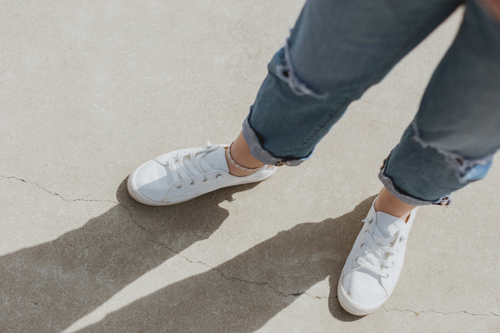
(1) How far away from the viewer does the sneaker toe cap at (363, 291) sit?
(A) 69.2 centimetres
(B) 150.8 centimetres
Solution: A
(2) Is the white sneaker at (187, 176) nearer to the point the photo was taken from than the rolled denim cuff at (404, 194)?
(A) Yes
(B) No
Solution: B
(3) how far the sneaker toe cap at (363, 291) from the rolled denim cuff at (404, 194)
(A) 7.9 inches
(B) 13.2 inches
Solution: A
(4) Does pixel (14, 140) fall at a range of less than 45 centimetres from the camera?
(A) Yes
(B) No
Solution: B
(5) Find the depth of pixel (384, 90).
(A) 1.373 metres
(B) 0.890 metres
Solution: B
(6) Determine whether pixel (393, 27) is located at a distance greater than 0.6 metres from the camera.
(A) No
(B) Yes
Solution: A
